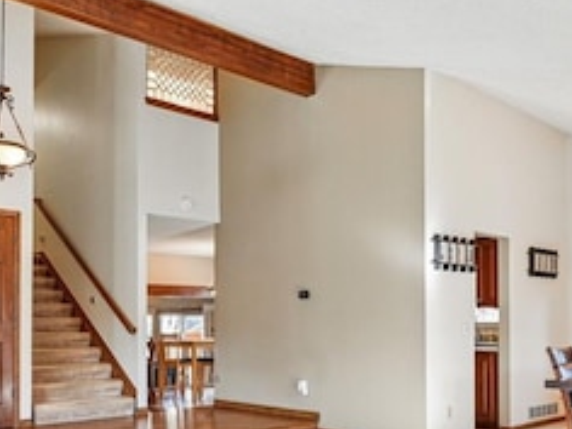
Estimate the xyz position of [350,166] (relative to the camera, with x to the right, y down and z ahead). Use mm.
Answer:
(607, -423, 6972)

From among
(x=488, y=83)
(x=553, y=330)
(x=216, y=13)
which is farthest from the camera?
(x=553, y=330)

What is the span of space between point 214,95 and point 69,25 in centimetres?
185

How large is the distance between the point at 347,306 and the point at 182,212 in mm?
2433

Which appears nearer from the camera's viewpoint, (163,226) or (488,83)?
(488,83)

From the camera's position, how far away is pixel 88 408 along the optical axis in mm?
6847

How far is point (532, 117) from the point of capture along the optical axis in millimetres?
8102

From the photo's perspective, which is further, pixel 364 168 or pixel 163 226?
pixel 163 226

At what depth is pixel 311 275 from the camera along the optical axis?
7.12 metres

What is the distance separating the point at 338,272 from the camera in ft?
22.5

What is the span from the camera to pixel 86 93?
8.46 meters

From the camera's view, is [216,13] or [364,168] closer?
[216,13]

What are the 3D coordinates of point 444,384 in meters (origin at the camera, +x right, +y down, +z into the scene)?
(1.44, 1.57, 6.26)

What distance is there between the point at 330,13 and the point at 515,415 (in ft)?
15.1

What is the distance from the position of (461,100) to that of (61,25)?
15.3ft

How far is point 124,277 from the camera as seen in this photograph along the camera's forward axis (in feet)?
25.1

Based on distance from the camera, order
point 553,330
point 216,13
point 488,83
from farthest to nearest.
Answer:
point 553,330 > point 488,83 > point 216,13

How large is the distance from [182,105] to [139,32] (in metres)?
3.10

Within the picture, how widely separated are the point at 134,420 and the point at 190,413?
2.61 feet

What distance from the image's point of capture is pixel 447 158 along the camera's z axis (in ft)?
21.9

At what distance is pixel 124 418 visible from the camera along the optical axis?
7002 millimetres

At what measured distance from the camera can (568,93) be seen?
6.46 meters

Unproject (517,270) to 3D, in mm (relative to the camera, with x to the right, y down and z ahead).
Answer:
(2477, 644, 7646)
